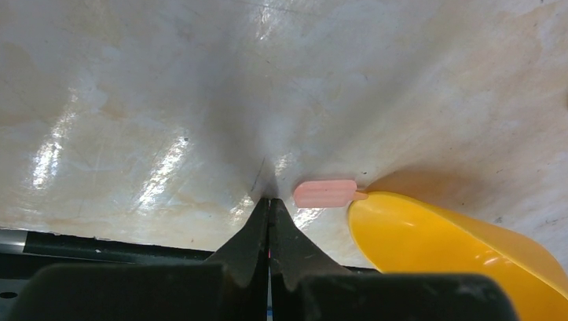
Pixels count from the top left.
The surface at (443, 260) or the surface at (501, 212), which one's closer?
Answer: The surface at (443, 260)
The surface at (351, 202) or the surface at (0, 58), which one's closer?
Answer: The surface at (0, 58)
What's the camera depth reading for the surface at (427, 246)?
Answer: 181 millimeters
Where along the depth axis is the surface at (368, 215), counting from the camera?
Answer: 173 millimeters
